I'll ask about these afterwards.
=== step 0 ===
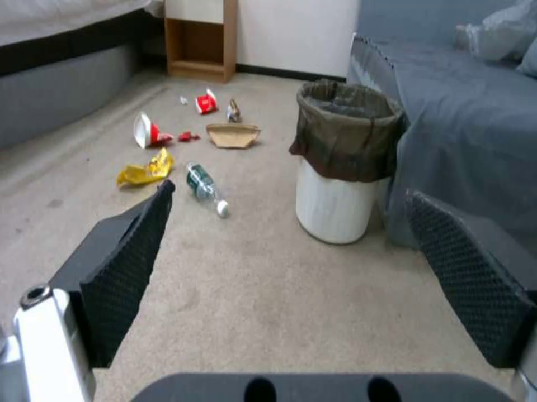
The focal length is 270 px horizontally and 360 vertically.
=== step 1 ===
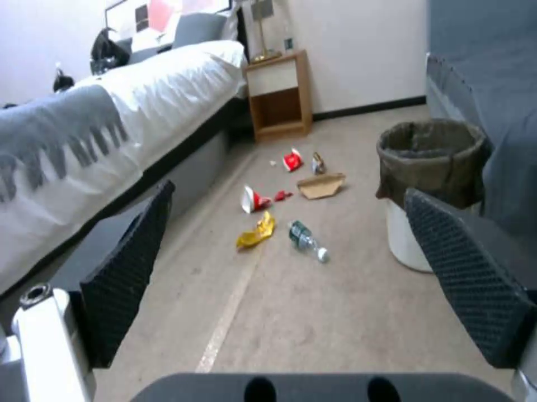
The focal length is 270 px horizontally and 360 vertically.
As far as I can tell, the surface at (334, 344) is sixty-two centimetres from the camera.
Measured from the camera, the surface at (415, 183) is sixty-five centimetres away.
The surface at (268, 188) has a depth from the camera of one hundred thirty-eight centimetres.
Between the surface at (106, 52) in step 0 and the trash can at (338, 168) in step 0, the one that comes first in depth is the trash can at (338, 168) in step 0.
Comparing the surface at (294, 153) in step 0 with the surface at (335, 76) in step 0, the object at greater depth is the surface at (335, 76) in step 0.
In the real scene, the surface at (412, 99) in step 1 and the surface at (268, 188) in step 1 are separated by one hundred twenty-seven centimetres, point to point.
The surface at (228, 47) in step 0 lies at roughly one hundred seventy-three centimetres from the camera.
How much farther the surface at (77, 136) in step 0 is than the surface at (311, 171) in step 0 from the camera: thirty-seven centimetres.
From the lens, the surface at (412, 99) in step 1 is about one hundred ninety-four centimetres away.
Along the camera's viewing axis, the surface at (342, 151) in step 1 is one hundred fifty-five centimetres out.
